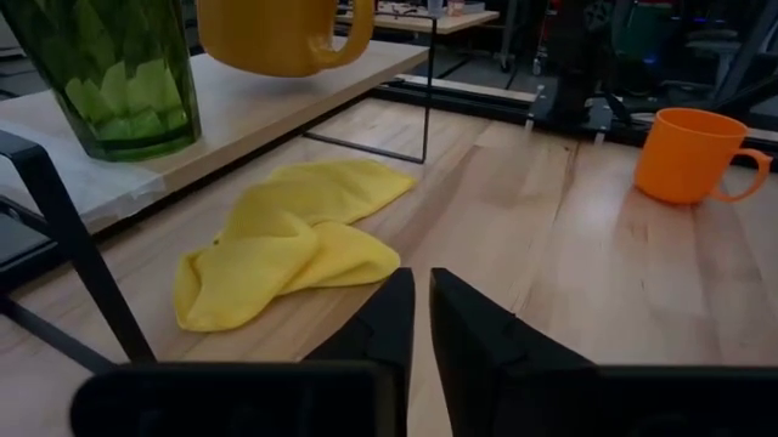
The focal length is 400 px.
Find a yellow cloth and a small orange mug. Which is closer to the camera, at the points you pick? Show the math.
Yellow cloth: at (289, 248), depth ≈ 31.4 cm
Small orange mug: at (695, 137), depth ≈ 41.8 cm
Compare the depths: 31.4 < 41.8
Closer to the camera: yellow cloth
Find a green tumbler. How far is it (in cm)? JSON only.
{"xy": [103, 46], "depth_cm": 18.4}
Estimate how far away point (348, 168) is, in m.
0.494
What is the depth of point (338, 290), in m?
0.342
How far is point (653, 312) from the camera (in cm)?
32.8
